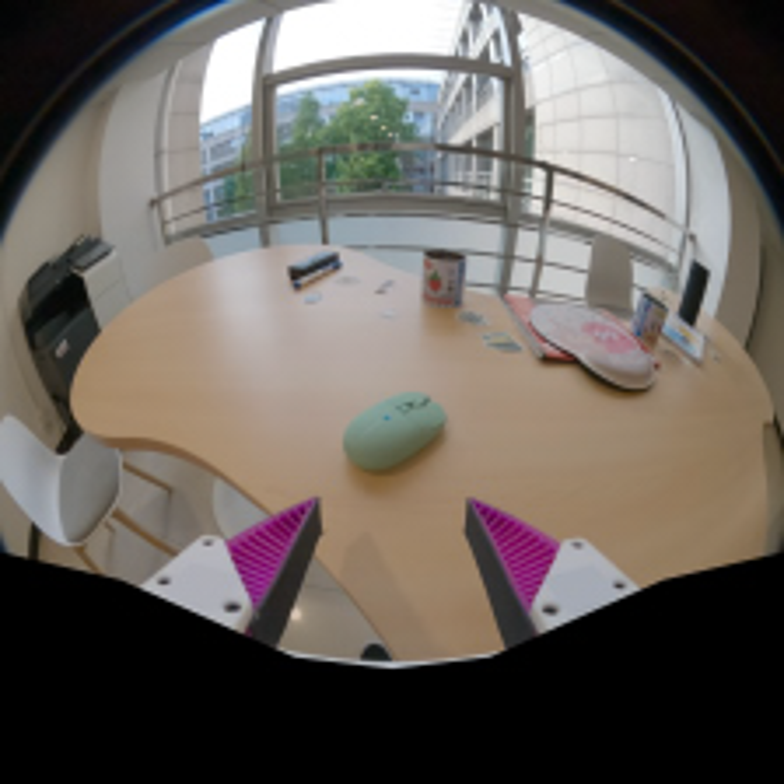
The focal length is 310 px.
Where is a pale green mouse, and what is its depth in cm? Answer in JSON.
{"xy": [397, 428], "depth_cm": 25.5}
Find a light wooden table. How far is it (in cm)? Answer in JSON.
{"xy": [246, 369], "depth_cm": 36.7}
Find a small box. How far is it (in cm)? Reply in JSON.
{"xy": [442, 274], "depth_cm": 45.2}
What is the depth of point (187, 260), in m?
1.08
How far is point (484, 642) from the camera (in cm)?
14.4
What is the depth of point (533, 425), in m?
0.29
